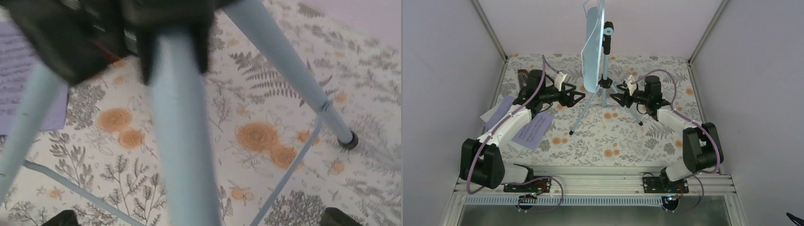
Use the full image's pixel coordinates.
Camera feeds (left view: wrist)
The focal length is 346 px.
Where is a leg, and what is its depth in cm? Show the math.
Position in the image: (184, 154)
Edges: (160, 171), (213, 163)
Span in the image = √((213 - 160)² + (171 - 163)²) = 54 px
Real span ≈ 1.3 cm
Depth = focal length × real span / span in the image = 346 × 1.3 / 54 = 8.3 cm
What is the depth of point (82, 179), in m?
0.358
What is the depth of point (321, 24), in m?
0.549
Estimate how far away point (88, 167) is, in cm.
36.9
